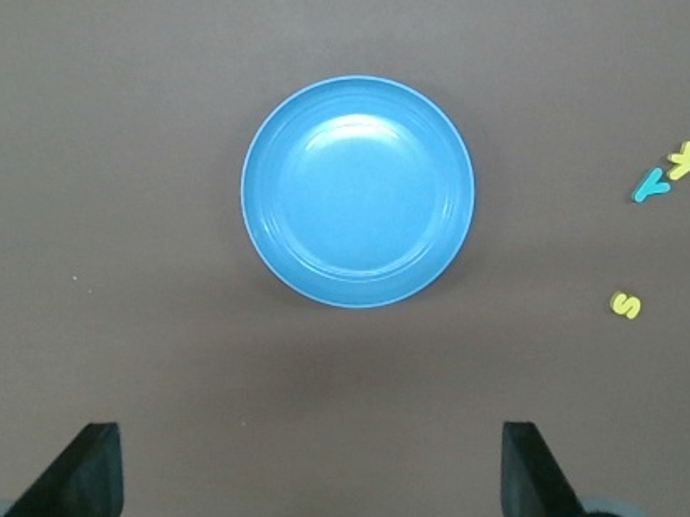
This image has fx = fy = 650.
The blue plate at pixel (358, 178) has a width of 19.7 cm.
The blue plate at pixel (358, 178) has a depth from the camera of 56.4 cm.
